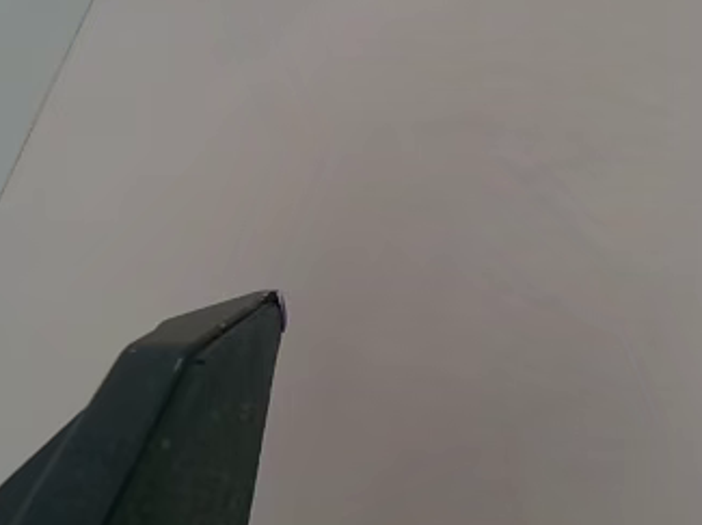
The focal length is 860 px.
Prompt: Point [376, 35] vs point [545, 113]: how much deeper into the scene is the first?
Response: 3.9 centimeters

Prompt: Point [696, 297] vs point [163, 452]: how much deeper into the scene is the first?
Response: 14.0 centimeters

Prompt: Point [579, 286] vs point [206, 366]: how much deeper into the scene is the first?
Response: 14.4 centimeters

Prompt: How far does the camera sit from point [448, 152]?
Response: 25.5 centimeters

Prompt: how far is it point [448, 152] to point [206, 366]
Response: 18.5 centimeters

